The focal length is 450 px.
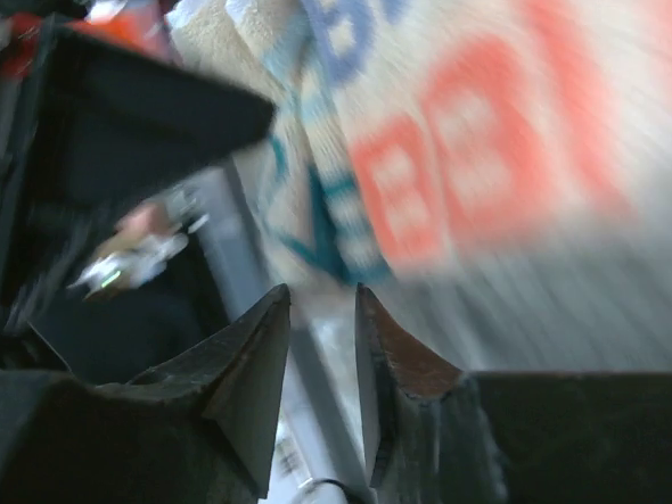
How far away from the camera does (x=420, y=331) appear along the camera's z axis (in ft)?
0.602

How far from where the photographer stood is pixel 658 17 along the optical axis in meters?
0.072

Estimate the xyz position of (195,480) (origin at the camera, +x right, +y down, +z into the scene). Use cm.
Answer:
(-1.9, 3.1, 6.2)

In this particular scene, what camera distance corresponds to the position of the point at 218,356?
0.088 metres

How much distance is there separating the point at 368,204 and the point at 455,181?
59 mm

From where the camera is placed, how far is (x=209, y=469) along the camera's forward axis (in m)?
0.062

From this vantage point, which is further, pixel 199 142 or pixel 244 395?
pixel 199 142

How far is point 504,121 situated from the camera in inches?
4.24

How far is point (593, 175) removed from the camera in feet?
0.300

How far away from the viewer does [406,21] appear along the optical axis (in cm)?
12.7

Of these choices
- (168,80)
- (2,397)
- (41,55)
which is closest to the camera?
(2,397)

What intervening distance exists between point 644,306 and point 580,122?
4.0 centimetres

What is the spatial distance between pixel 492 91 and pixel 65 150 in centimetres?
14.1

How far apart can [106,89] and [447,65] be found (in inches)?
4.64

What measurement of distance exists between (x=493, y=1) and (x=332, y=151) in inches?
4.09

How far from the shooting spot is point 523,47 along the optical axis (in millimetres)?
96

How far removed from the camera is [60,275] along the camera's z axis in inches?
6.63

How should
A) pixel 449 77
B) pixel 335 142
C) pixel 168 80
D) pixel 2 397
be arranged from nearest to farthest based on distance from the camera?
1. pixel 2 397
2. pixel 449 77
3. pixel 168 80
4. pixel 335 142

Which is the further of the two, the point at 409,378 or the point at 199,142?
the point at 199,142

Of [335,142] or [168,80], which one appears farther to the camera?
[335,142]

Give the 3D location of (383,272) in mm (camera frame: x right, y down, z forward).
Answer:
(21, 9, 197)

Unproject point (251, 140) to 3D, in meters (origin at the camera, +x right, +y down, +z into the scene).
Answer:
(-0.033, -0.044, 0.174)

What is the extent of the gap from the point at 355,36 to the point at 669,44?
0.334ft
